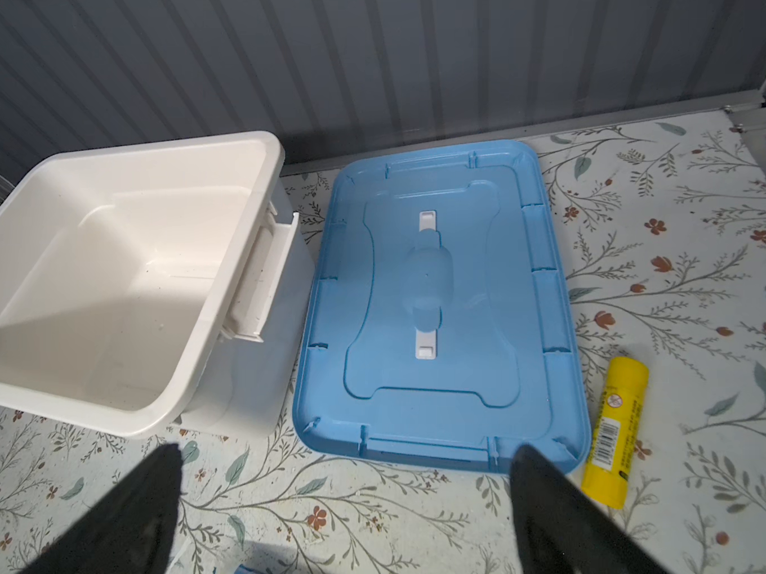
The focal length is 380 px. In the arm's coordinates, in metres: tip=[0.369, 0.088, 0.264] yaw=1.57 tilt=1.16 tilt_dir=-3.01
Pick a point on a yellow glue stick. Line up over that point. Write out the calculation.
Yellow glue stick: pixel (614, 422)
Where the gripper would land: (436, 534)
Gap right in the picture: about 0.137 m
Gap up in the picture: about 0.056 m
Picture right, in the arm's axes = (cos(yaw), sin(yaw)) = (cos(1.57), sin(1.57)) = (0.001, 1.000)
Picture up, in the arm's axes = (-sin(yaw), cos(yaw)) = (-1.000, 0.001)
Move = gap right * picture right + gap up * picture up = 0.137 * (0.001, 1.000) + 0.056 * (-1.000, 0.001) = (-0.056, 0.137) m
New position = tip + move = (0.369, 0.088) + (-0.056, 0.137) = (0.313, 0.225) m
Length of the move = sqrt((-0.056)^2 + 0.137^2) = 0.148 m
Already lined up (within 0.02 m)? 0.148 >= 0.02, so no
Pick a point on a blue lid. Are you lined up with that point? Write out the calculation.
Blue lid: pixel (433, 294)
Where the gripper would land: (436, 534)
Gap right in the picture: about 0.027 m
Gap up in the picture: about 0.185 m
Picture right, in the arm's axes = (cos(yaw), sin(yaw)) = (cos(1.57), sin(1.57)) = (0.001, 1.000)
Picture up, in the arm's axes = (-sin(yaw), cos(yaw)) = (-1.000, 0.001)
Move = gap right * picture right + gap up * picture up = 0.027 * (0.001, 1.000) + 0.185 * (-1.000, 0.001) = (-0.185, 0.027) m
New position = tip + move = (0.369, 0.088) + (-0.185, 0.027) = (0.184, 0.115) m
Length of the move = sqrt((-0.185)^2 + 0.027^2) = 0.187 m
Lined up (within 0.02 m)? 0.187 >= 0.02, so no
